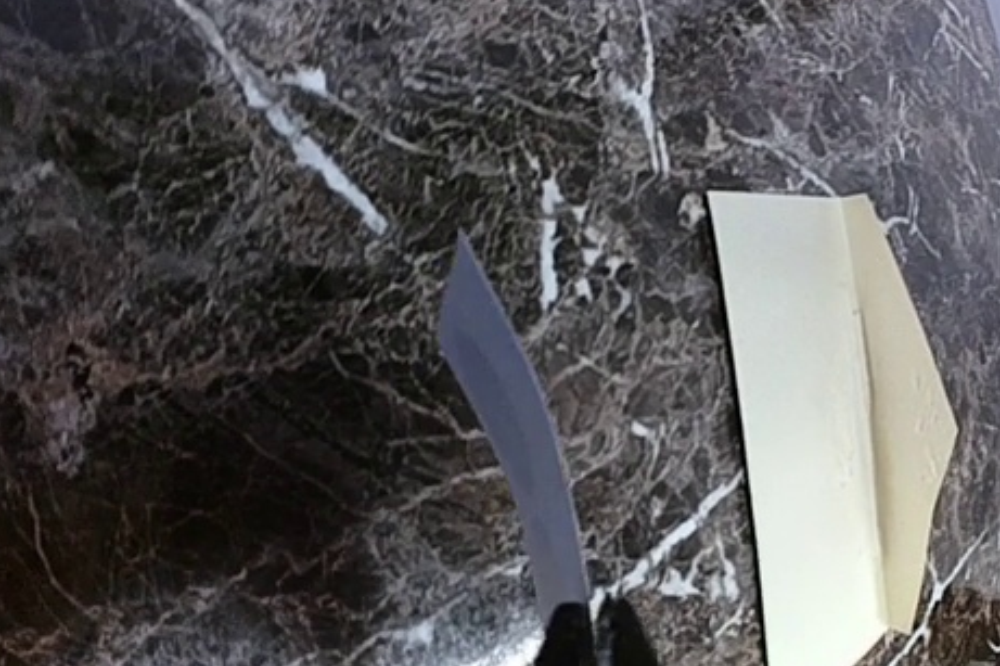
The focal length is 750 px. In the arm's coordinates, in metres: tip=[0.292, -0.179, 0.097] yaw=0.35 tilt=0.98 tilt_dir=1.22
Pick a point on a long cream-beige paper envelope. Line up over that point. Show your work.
Long cream-beige paper envelope: pixel (912, 417)
Going straight down, the gripper lands at: (329, 551)
Offset right in the picture ≈ 0.309 m
Offset up in the picture ≈ 0.028 m
Picture right, in the arm's axes = (cos(yaw), sin(yaw)) = (cos(0.35), sin(0.35)) = (0.939, 0.343)
Picture up, in the arm's axes = (-sin(yaw), cos(yaw)) = (-0.343, 0.939)
Move = offset right * picture right + offset up * picture up = 0.309 * (0.939, 0.343) + 0.028 * (-0.343, 0.939) = (0.281, 0.132) m
New position = tip + move = (0.292, -0.179) + (0.281, 0.132) = (0.573, -0.047) m
Distance to move = sqrt(0.281^2 + 0.132^2) = 0.310 m
Lined up already (within 0.02 m)? 0.310 >= 0.02, so no
